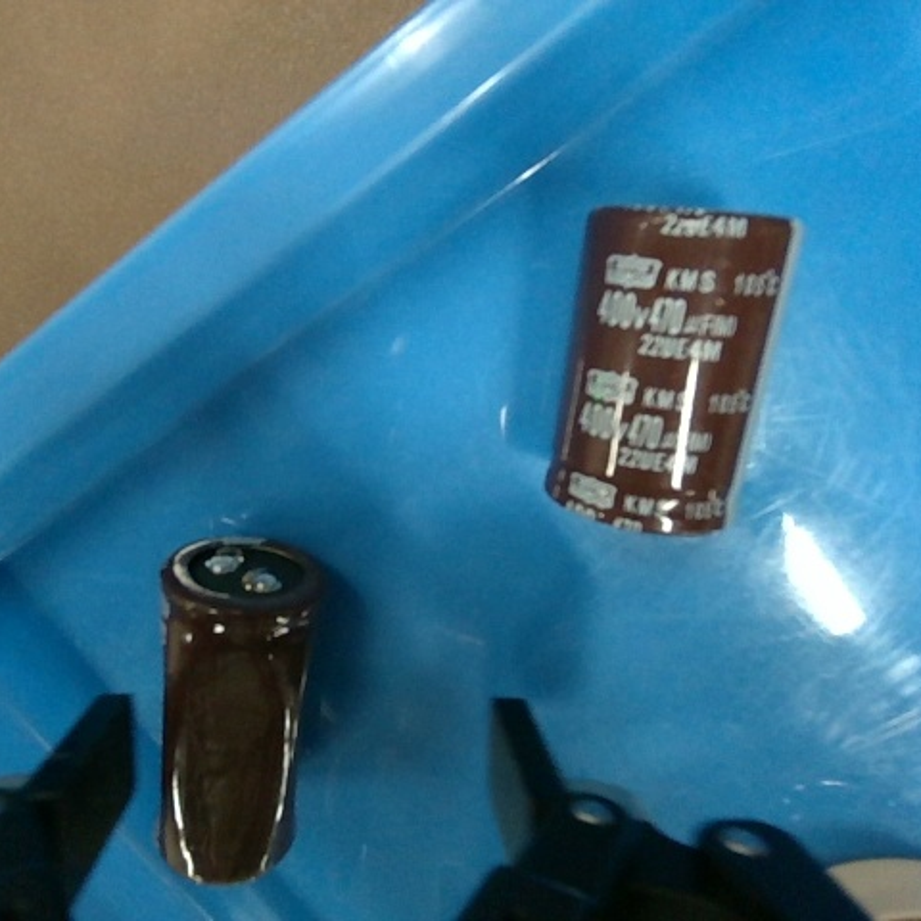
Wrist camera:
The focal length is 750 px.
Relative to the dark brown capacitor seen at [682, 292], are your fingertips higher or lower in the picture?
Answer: In the picture, the fingertips appear lower than the dark brown capacitor seen at [682, 292].
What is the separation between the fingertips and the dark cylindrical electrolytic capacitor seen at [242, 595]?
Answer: That's about 56 millimeters.
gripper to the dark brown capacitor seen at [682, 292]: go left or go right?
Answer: Easy: right.
